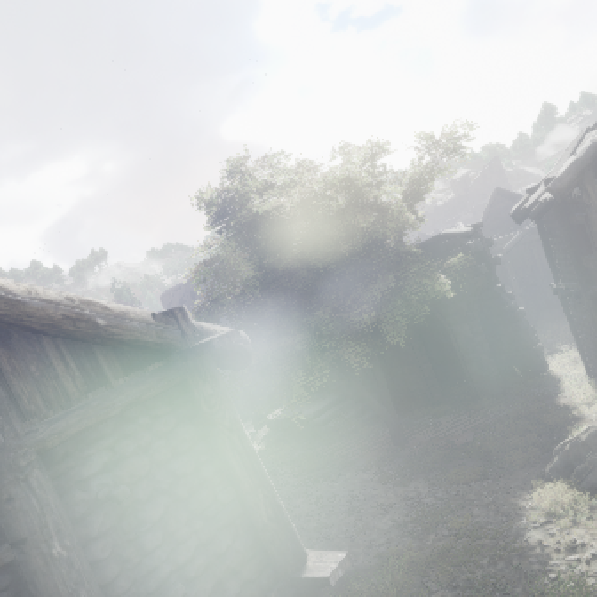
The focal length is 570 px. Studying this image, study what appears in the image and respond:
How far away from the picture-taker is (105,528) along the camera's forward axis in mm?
5381

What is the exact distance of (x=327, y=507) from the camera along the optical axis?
54.7 ft

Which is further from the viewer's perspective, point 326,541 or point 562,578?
point 326,541

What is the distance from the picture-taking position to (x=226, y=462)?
664cm

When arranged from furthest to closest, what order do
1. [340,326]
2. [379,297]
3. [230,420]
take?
1. [340,326]
2. [379,297]
3. [230,420]

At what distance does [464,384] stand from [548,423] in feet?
30.1

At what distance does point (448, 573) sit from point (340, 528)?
404cm

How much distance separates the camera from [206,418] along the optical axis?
6623 mm

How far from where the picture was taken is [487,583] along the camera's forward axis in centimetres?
1074

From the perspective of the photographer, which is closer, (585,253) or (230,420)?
(230,420)

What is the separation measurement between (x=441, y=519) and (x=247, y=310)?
9124 millimetres

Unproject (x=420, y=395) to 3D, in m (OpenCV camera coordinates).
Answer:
(5.26, 4.20, 25.06)

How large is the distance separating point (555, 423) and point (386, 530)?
6.76 m

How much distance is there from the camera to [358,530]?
1469cm

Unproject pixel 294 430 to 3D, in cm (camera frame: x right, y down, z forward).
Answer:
(-24, 609, 2644)

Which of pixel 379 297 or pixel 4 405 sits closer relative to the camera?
pixel 4 405

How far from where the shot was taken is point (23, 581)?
4.72 metres

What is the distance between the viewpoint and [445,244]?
22.4 meters

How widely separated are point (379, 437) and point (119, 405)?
1737cm

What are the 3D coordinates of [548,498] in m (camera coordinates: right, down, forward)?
(5.43, 4.35, 12.75)

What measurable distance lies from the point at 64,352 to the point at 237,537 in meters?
2.84

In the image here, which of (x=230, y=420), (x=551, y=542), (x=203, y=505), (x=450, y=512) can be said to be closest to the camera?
(x=203, y=505)

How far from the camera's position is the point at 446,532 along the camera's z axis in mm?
13157
